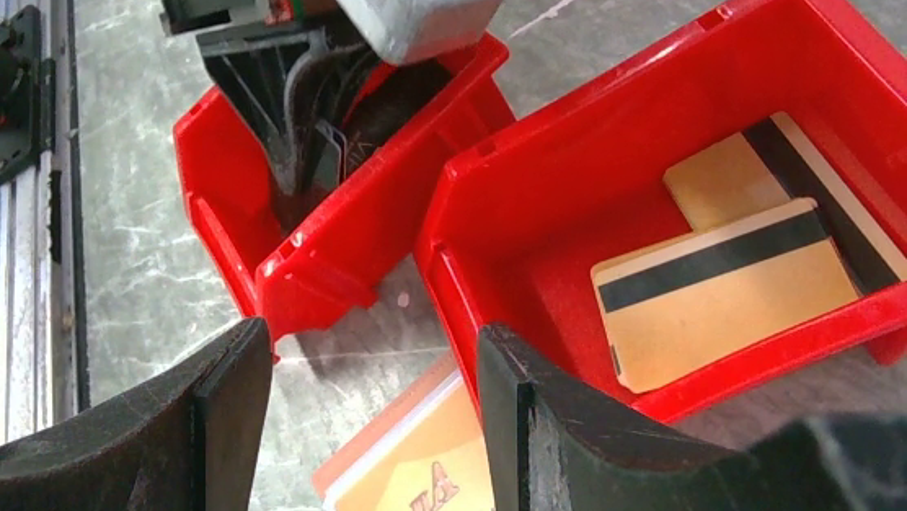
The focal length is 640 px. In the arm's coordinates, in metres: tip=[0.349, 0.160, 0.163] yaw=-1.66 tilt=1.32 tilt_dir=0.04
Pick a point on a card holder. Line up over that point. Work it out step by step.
Card holder: at (426, 495)
Spot straight below the gripper: (548, 421)
Error right in the picture ~ -0.051 m
Error up in the picture ~ -0.030 m
Picture right, in the arm's axes = (cos(yaw), sin(yaw)) = (cos(-1.66), sin(-1.66)) = (-0.089, -0.996)
Picture up, in the arm's axes = (-sin(yaw), cos(yaw)) = (0.996, -0.089)
Move = error right * picture right + error up * picture up = -0.051 * (-0.089, -0.996) + (-0.030) * (0.996, -0.089) = (-0.025, 0.053) m
Goal = tip + move = (0.349, 0.160) + (-0.025, 0.053) = (0.324, 0.213) m
Length of the move = sqrt((-0.025)**2 + 0.053**2) = 0.059 m
Lined up to begin with (within 0.02 m)? 0.059 >= 0.02, so no
